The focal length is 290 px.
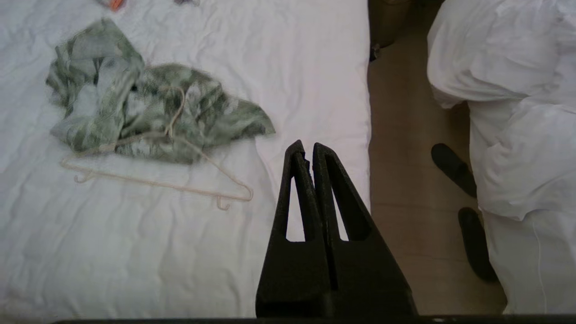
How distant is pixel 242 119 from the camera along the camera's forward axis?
0.637 m

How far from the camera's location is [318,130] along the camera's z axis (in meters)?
0.667

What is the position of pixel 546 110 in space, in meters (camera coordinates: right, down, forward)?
(0.592, -0.121, 0.653)

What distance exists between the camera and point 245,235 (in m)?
0.545

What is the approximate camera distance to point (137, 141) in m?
0.603

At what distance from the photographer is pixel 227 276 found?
51.6cm

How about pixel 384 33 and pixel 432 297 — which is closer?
pixel 432 297

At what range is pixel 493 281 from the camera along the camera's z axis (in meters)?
1.047

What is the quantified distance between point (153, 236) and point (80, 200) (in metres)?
0.172

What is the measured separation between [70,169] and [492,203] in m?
1.016

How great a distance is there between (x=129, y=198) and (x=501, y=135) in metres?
0.916

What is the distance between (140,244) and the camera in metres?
0.536

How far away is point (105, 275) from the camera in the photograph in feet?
1.671

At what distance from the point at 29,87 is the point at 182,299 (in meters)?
0.643

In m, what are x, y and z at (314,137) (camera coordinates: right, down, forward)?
(0.058, -0.059, 0.654)

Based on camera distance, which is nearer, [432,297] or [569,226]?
[569,226]

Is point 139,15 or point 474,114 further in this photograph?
point 474,114
